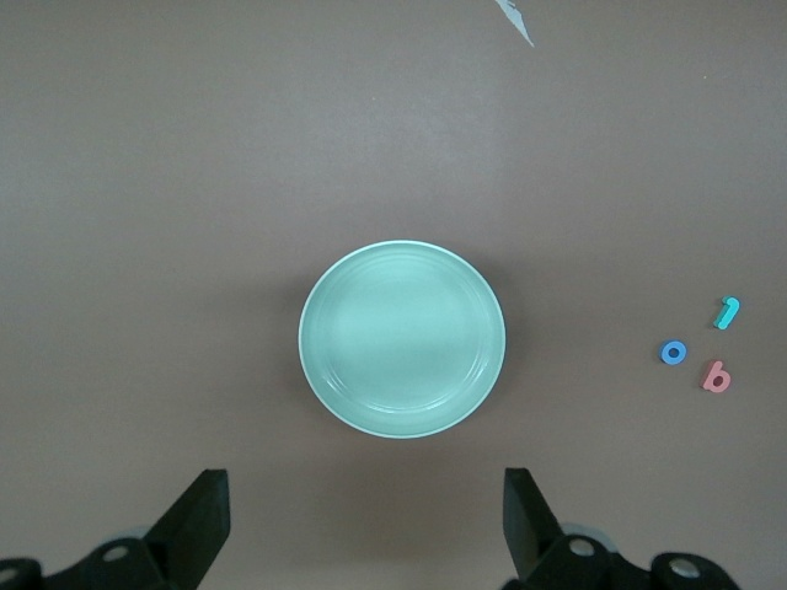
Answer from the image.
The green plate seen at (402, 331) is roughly 0.197 meters across.
